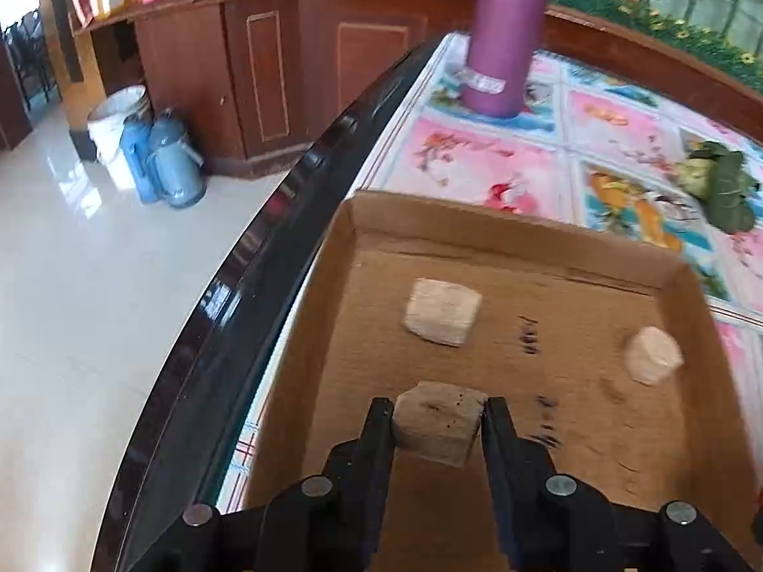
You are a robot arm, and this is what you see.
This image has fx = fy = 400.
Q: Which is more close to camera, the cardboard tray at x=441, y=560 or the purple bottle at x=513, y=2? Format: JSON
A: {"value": "cardboard tray"}
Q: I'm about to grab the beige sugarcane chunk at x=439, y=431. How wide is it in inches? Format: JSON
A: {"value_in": 0.9}
